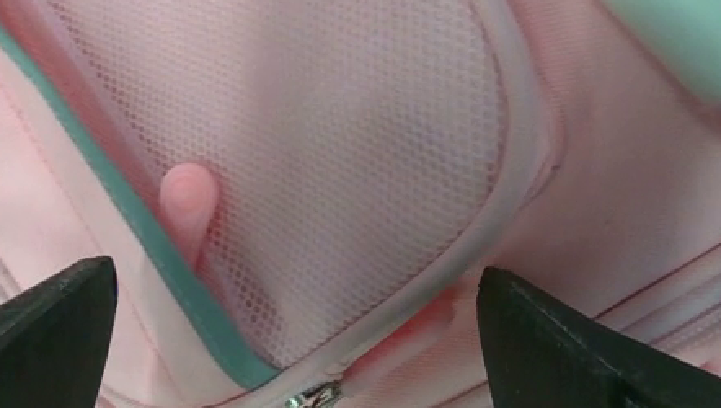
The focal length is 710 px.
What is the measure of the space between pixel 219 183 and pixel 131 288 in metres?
0.037

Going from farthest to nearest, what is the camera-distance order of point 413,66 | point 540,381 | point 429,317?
point 429,317
point 413,66
point 540,381

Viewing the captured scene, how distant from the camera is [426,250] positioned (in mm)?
140

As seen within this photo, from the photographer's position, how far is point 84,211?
17.0 centimetres

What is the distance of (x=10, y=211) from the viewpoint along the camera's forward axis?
18.2 cm

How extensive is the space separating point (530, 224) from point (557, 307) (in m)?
0.031

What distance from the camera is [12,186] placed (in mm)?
181

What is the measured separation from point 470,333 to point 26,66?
0.396 ft

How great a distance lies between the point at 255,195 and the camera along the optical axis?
15.0 cm

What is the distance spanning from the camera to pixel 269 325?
153mm

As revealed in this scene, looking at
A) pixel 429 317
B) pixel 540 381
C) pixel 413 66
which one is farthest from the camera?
pixel 429 317

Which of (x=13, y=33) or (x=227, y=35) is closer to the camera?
(x=227, y=35)

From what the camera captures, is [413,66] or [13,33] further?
[13,33]

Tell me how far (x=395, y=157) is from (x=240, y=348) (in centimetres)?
5.5

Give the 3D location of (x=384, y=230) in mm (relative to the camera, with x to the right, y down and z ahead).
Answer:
(4, 5, 142)

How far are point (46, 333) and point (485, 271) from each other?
85 millimetres

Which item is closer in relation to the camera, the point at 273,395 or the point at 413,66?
the point at 413,66

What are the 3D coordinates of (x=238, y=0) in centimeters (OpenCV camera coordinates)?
(-2.5, -4.2, 14.4)

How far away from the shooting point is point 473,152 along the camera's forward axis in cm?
13.4

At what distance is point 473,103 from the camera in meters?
0.132

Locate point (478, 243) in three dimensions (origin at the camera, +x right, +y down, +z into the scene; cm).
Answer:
(2.2, 0.8, 13.8)

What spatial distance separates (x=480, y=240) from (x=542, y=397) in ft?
0.114

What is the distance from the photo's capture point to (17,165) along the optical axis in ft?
0.590
